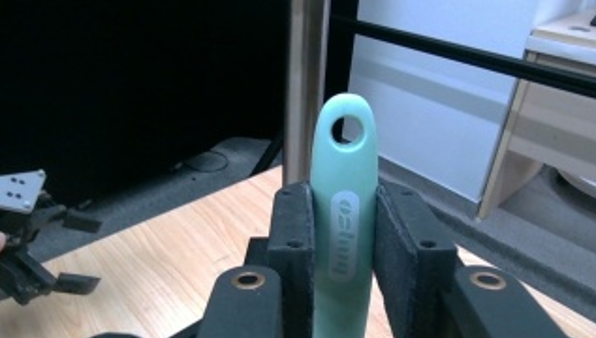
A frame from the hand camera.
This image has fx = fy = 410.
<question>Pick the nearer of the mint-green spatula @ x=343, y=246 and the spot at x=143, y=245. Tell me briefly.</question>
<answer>the mint-green spatula @ x=343, y=246</answer>
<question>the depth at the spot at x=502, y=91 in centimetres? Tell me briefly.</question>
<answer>It's about 138.5cm away.</answer>
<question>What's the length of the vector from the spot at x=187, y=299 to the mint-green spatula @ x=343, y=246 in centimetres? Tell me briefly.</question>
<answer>Estimated: 45.9cm.</answer>
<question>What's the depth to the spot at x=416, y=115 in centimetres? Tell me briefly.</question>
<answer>168.6cm or so.</answer>
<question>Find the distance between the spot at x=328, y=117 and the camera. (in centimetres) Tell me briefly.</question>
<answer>About 9.7cm.</answer>
